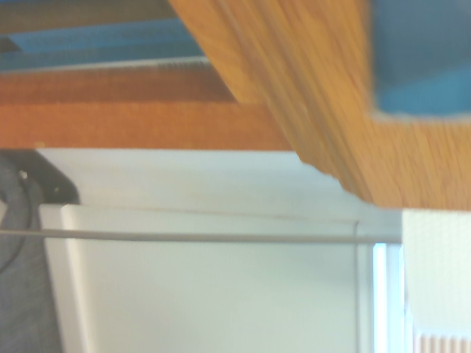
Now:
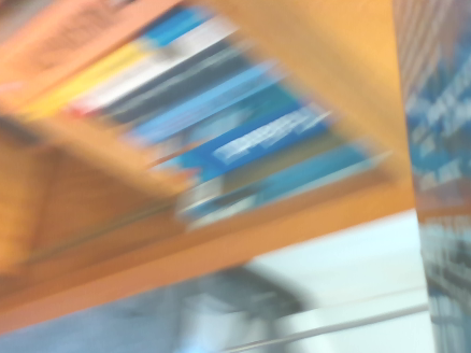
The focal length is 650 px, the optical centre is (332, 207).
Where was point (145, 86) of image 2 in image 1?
out of view
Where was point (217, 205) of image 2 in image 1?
out of view
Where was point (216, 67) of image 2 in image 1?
out of view
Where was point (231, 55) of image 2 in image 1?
out of view
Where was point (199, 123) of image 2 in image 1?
out of view
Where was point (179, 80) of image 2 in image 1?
out of view
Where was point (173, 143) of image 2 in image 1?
out of view
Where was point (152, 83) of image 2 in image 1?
out of view
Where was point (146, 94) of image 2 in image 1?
out of view
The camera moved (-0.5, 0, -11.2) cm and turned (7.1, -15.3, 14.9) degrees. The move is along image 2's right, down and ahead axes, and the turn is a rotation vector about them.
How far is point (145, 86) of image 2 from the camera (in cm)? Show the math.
Match in image 1: out of view, so can't triangulate
Depth by eye ≈ 38.0 cm
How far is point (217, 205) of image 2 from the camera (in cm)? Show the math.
Match in image 1: out of view, so can't triangulate
Depth by eye ≈ 45.2 cm
